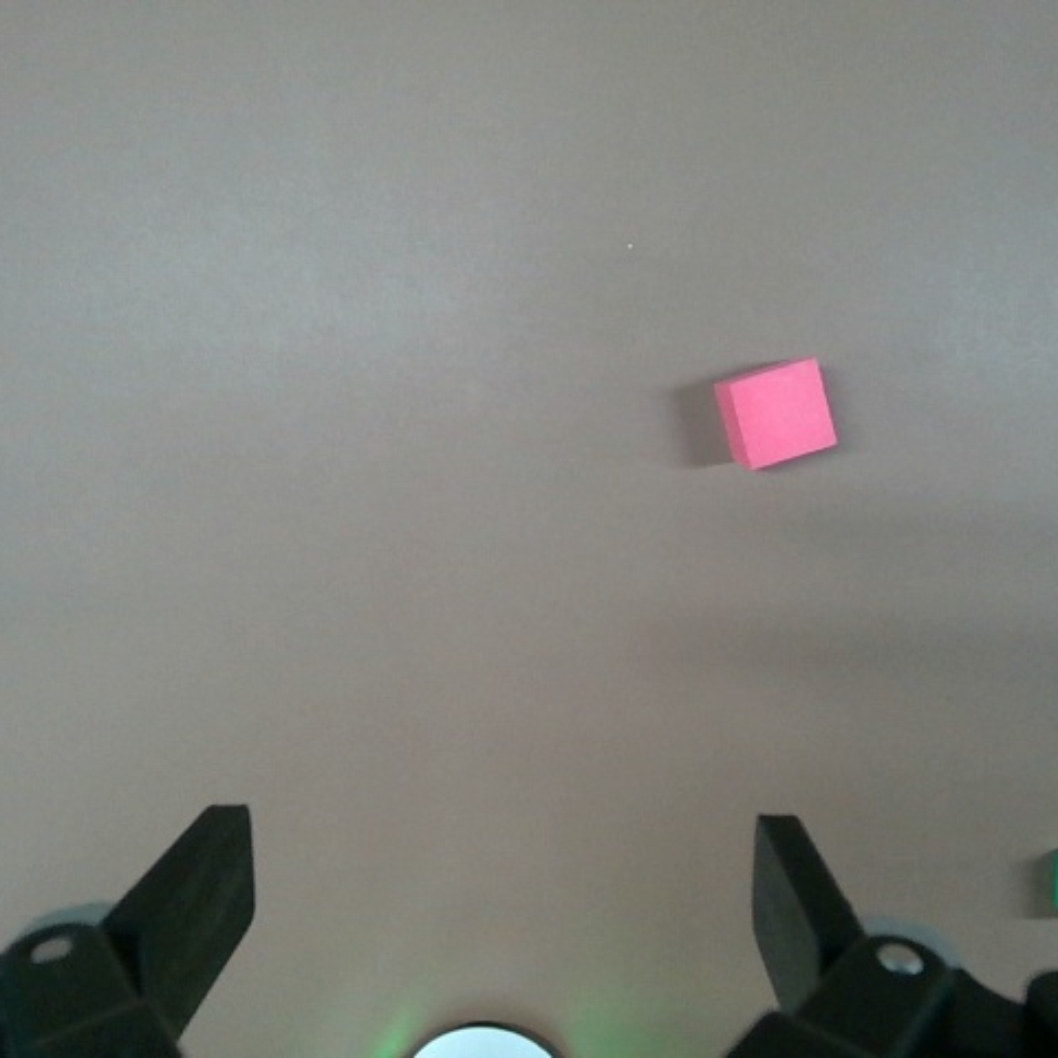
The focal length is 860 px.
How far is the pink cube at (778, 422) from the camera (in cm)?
57.0
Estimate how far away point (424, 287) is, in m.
0.61
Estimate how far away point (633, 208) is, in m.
0.60
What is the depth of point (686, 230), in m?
0.60
